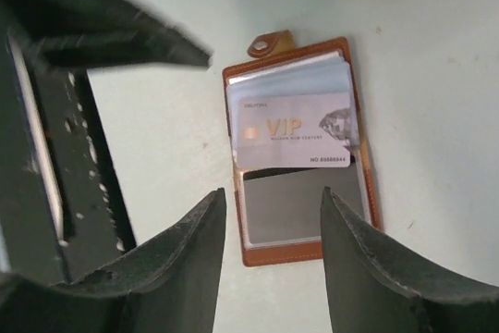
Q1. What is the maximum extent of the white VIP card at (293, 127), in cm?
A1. It's 8.6 cm long.

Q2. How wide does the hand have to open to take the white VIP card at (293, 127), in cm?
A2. That'd be about 5.2 cm.

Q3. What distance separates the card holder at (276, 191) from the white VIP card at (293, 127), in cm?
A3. approx 4.9 cm

